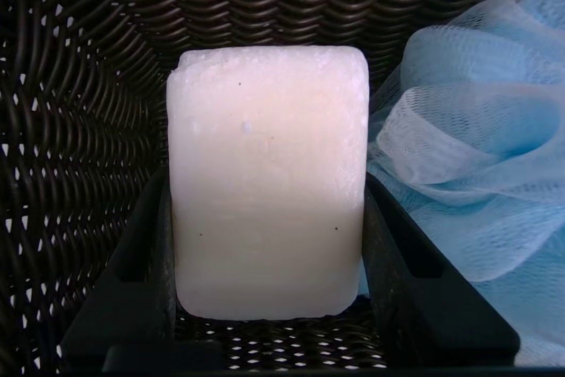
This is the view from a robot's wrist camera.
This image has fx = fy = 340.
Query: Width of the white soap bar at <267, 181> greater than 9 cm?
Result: No.
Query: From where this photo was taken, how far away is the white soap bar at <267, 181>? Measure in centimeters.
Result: 10.5
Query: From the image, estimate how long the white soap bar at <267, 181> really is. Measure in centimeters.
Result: 8.8
